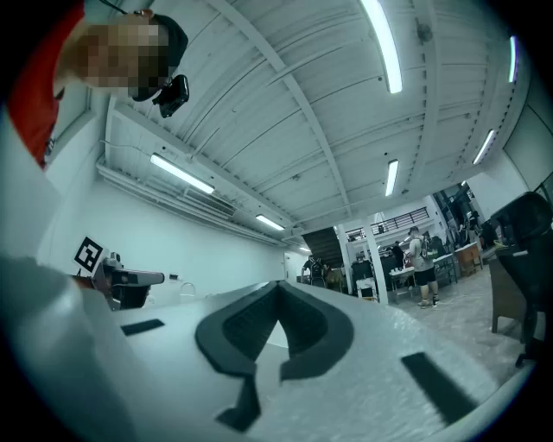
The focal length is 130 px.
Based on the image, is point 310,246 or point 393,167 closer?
point 393,167

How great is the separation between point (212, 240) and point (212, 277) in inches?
39.16

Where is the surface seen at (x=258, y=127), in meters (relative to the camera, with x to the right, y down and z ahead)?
(-0.267, -1.240, 1.569)

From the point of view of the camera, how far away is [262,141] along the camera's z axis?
1765 mm

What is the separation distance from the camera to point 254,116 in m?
1.419

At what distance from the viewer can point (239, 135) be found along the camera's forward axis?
1643 millimetres

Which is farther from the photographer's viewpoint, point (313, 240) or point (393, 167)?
point (313, 240)

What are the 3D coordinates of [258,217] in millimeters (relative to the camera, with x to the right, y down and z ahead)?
(-477, 10, 3165)

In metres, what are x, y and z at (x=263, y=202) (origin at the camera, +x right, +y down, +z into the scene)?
(-0.329, -0.350, 2.974)

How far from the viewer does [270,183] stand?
8.640ft

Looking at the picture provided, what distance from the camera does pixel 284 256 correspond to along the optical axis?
578.7 centimetres

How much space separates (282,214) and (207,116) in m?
2.769

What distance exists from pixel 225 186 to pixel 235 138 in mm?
1126

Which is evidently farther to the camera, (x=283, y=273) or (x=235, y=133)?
(x=283, y=273)

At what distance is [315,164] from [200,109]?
6.510 feet

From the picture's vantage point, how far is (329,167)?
2290 mm

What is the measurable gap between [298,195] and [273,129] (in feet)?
5.592

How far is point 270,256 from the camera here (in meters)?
5.136

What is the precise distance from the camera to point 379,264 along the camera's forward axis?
287.6 centimetres

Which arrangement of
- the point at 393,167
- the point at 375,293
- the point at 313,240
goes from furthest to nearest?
the point at 313,240 → the point at 375,293 → the point at 393,167

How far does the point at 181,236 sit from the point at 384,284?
17.234ft

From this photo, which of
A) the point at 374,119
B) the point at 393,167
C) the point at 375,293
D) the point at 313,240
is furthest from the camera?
the point at 313,240

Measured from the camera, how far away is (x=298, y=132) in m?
1.663
